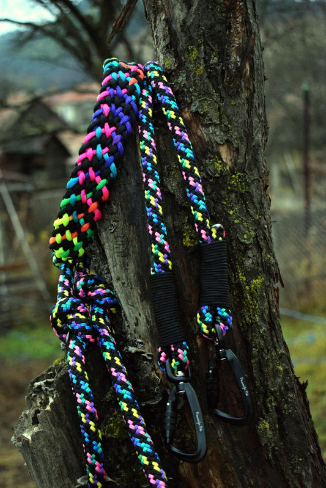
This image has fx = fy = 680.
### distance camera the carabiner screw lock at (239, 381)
approx. 60.8 cm

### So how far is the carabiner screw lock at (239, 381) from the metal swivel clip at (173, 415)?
approx. 6.7 cm

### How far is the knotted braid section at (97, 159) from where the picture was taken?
approx. 62.8 cm

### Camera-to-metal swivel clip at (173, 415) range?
approx. 60.6 cm

